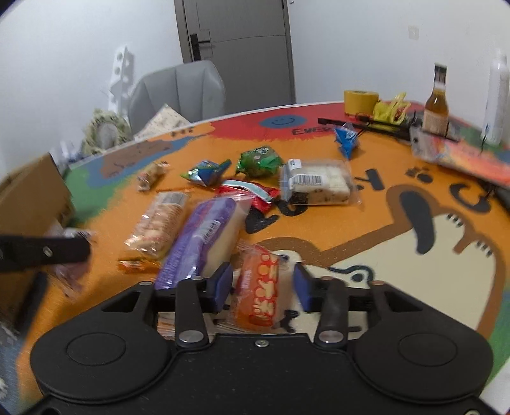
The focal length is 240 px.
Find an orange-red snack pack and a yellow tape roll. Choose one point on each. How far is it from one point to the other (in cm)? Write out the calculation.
Orange-red snack pack: pixel (254, 303), depth ≈ 11.6 cm
Yellow tape roll: pixel (356, 101), depth ≈ 44.1 cm
Offset across the image ≈ 34.7 cm
Depth offset = 44.1 − 11.6 = 32.5 cm
Distance = √(offset across the image² + depth offset²) = √(34.7² + 32.5²) = 47.5 cm
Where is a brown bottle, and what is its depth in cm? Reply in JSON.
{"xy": [436, 107], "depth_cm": 31.6}
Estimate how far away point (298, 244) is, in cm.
19.5
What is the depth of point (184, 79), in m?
0.94
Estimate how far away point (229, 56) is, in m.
1.60
